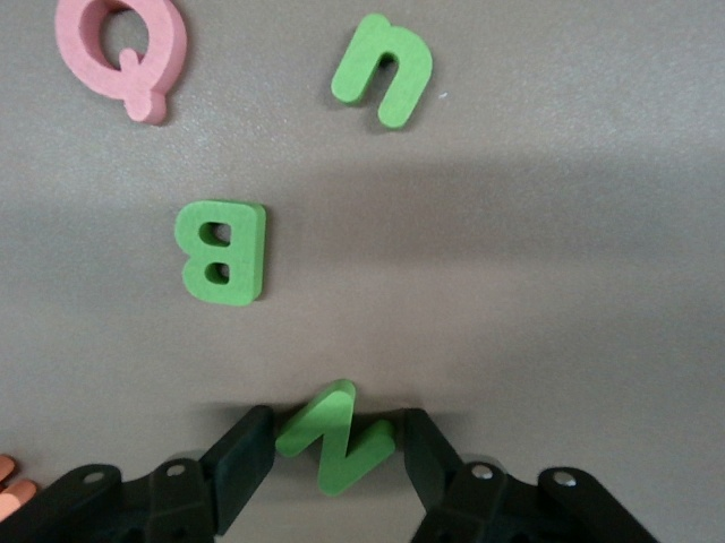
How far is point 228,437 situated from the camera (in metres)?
0.133

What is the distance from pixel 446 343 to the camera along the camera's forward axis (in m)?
0.145

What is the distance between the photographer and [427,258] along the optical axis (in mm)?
138

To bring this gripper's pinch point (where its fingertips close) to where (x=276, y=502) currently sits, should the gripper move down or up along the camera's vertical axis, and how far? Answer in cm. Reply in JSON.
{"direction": "down", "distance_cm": 2.2}

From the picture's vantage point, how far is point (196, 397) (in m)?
0.152

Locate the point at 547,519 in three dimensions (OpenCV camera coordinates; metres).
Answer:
(0.042, 0.057, 0.101)

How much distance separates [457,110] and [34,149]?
0.129 metres

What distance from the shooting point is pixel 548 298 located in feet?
0.460

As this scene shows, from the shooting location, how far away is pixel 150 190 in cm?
13.5

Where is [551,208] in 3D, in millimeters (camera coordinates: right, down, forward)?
(56, -21, 134)

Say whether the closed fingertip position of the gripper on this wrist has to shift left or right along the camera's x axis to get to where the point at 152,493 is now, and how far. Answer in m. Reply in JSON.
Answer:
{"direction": "left", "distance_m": 0.040}

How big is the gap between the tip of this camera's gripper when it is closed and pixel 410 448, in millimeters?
34

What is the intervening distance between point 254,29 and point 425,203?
0.229 feet

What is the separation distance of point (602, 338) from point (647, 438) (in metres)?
0.042

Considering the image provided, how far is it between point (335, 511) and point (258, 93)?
147mm

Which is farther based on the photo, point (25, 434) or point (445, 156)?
point (25, 434)

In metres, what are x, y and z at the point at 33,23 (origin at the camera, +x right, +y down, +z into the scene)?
(-0.095, -0.072, 0.125)

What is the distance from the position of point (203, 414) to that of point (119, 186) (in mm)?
81

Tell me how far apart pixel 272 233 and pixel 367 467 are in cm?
8.4

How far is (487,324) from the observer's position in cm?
14.3

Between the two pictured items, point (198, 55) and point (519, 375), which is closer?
point (198, 55)

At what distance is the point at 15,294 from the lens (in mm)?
145

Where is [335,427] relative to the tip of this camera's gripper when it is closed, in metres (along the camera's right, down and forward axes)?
(0.000, -0.013, -0.021)

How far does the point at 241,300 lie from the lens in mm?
134
